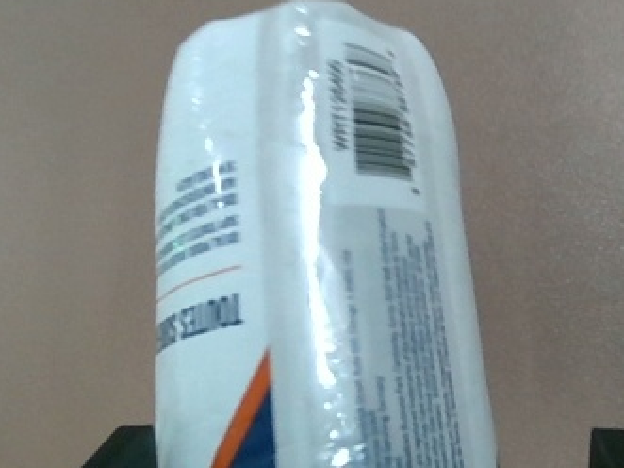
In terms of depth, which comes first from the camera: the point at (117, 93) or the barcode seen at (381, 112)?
barcode seen at (381, 112)
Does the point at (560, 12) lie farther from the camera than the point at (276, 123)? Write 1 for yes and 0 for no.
1
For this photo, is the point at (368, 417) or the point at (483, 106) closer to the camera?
point at (368, 417)
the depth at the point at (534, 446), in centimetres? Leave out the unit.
18.1
